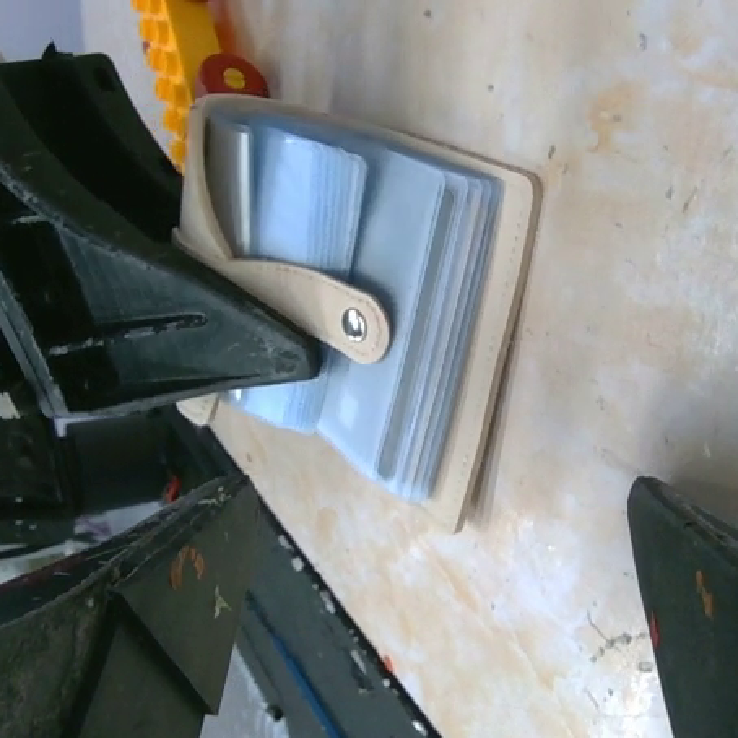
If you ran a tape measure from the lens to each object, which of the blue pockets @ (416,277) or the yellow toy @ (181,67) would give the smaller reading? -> The blue pockets
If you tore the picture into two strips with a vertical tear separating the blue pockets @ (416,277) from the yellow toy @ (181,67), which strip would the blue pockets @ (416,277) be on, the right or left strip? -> Right
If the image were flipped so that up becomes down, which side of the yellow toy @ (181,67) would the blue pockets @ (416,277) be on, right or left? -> Right
